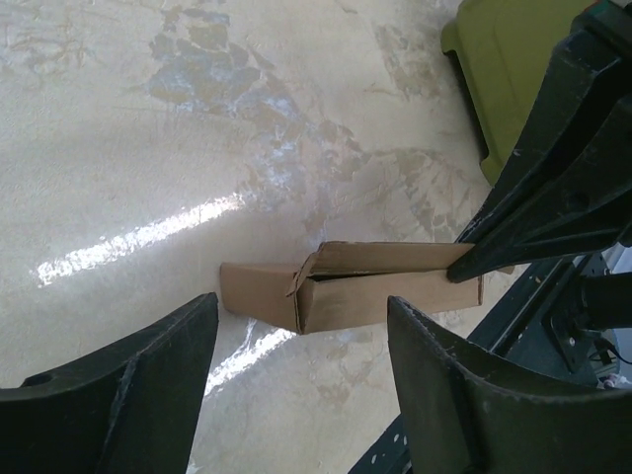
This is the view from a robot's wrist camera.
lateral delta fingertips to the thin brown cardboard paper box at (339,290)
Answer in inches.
0.6 inches right.
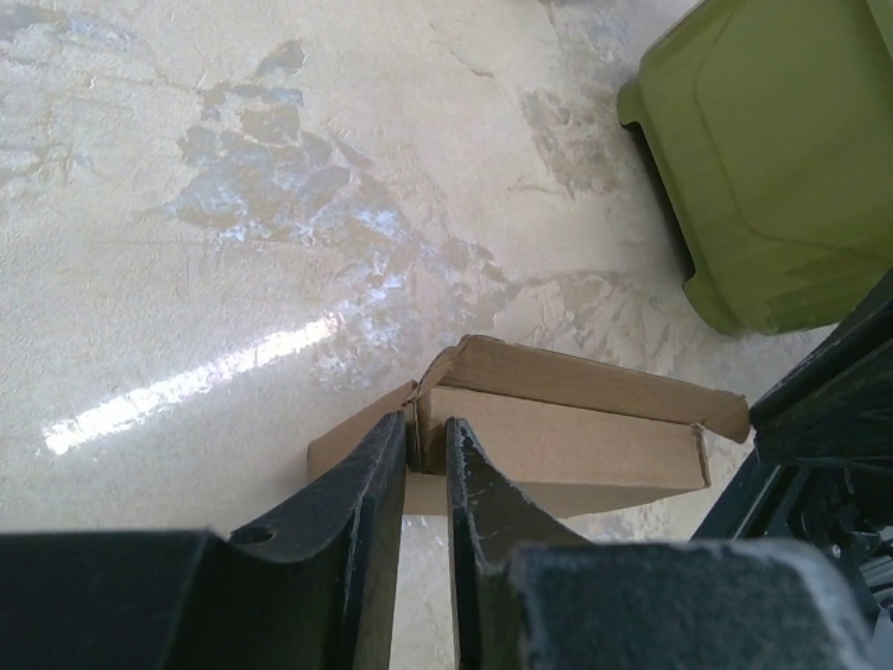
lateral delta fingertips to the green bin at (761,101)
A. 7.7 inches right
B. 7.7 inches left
A
